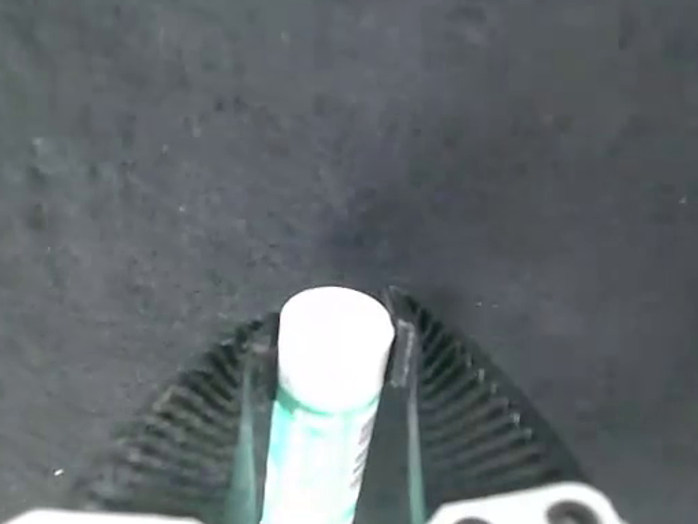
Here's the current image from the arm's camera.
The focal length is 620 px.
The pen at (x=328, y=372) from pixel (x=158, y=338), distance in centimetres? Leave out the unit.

5.1

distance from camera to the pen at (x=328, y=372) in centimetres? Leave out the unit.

11.7

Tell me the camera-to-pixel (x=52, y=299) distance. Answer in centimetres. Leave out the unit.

14.4

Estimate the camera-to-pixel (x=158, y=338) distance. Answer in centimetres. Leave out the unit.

14.7

